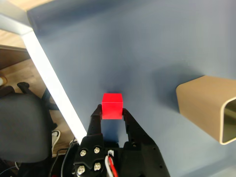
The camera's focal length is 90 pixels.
To grasp the red cube at <111, 106>, the gripper must open about 32 mm.
Seen from the camera, the red cube at <111, 106> lies at a depth of 138 mm.
